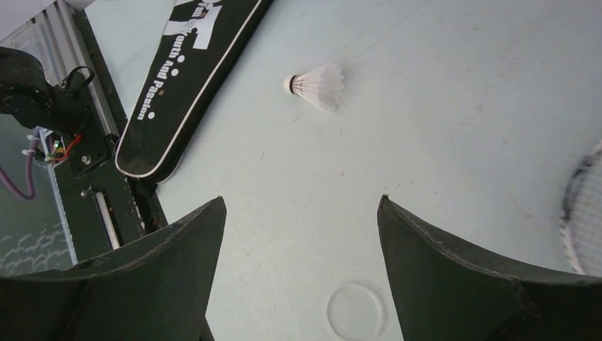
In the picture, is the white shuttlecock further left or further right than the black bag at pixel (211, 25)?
right
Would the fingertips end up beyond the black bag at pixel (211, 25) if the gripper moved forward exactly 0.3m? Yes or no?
no
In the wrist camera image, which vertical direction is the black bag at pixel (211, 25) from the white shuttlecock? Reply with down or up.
up
